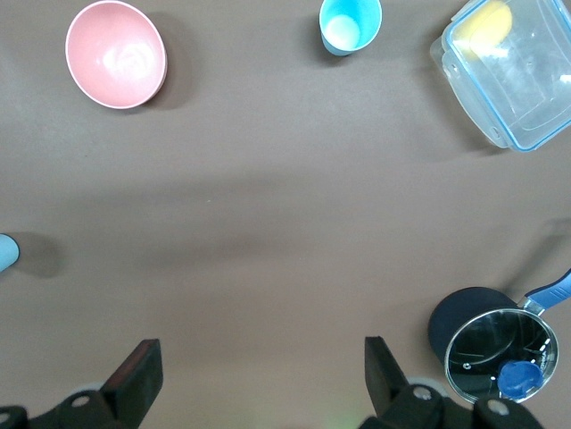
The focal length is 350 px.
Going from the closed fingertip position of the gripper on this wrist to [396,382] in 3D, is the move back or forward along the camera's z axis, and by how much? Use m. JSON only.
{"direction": "back", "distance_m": 0.050}

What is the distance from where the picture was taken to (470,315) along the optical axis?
0.515m

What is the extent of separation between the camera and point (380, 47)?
49.7cm

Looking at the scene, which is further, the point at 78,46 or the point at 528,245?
the point at 528,245

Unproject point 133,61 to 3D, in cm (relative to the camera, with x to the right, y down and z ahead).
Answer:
(-22.7, -22.7, 50.4)

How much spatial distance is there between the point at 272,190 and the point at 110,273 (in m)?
0.316

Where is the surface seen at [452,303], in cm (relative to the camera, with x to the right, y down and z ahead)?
(27.2, 14.4, 56.6)

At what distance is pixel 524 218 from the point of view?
552 mm

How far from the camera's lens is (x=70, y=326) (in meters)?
0.617

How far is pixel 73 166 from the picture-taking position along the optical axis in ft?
1.802

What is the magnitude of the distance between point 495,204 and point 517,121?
0.139m

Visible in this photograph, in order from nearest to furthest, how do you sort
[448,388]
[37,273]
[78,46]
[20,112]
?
[78,46], [20,112], [37,273], [448,388]

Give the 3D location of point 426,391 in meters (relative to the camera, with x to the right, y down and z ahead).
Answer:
(0.042, 0.053, 0.103)

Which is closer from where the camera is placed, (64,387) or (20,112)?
(20,112)

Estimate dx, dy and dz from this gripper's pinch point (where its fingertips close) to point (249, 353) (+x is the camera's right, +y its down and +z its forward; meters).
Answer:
(-0.059, 0.189, 0.458)

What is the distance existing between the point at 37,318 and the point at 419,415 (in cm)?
72.5

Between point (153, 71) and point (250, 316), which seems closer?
point (153, 71)

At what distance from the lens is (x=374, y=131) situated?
52.5 cm

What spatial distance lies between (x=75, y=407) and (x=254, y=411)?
0.637m

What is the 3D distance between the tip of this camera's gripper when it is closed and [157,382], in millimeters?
49

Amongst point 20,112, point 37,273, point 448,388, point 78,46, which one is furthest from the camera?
point 448,388

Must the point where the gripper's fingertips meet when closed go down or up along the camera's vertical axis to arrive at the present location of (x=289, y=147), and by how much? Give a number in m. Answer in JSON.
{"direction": "up", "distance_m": 0.165}

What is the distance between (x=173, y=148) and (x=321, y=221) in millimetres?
260

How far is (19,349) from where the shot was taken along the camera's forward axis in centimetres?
63.0

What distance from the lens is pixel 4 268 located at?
55.6 cm

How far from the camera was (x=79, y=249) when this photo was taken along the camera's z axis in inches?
22.92

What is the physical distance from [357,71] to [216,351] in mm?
526
